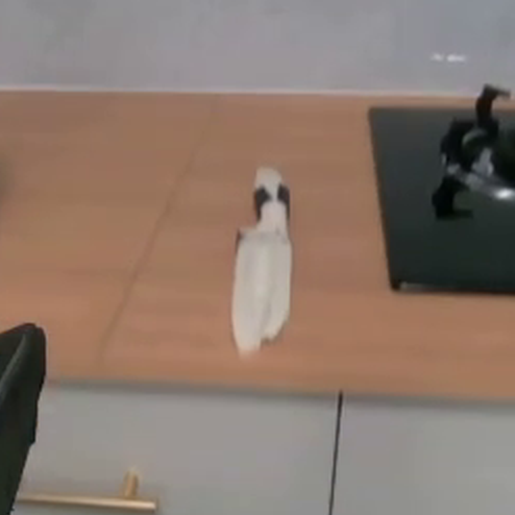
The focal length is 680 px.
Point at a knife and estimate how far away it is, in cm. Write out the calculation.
Pixel: (261, 282)
Edges: (233, 260), (290, 264)
Size in the image = sqrt((290 - 233)**2 + (264 - 260)**2) = 57 px
Physical size ~ 4.2 cm
Distance from the camera = focal length * physical size / size in the image = 680 * 4.2 / 57 = 50.1 cm
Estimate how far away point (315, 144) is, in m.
0.744
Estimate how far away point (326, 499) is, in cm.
51.3
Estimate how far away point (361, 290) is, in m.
0.497
